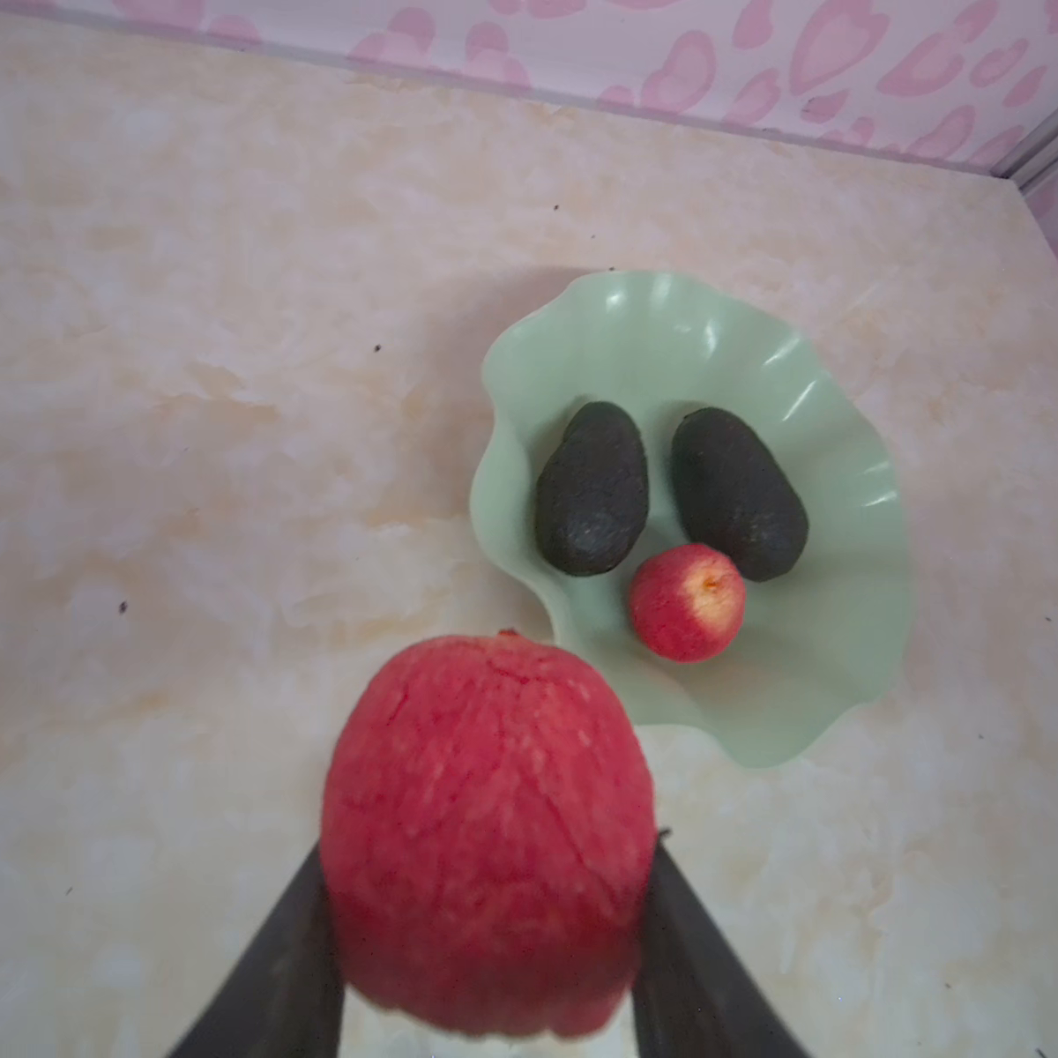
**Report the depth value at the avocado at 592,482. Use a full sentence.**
The range from the camera to the avocado at 592,482 is 10.6 inches.

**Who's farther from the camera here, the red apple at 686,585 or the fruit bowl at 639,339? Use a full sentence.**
Out of the red apple at 686,585 and the fruit bowl at 639,339, the one further from the camera is the fruit bowl.

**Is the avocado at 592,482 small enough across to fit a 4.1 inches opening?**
yep

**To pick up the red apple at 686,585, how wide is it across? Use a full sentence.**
Edge to edge, the red apple at 686,585 spans 2.1 inches.

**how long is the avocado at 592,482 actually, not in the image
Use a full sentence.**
Along its longest axis, the avocado at 592,482 measures 3.4 inches.

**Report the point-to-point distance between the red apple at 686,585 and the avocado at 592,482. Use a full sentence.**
The actual distance between the red apple at 686,585 and the avocado at 592,482 is close to 2.4 inches.

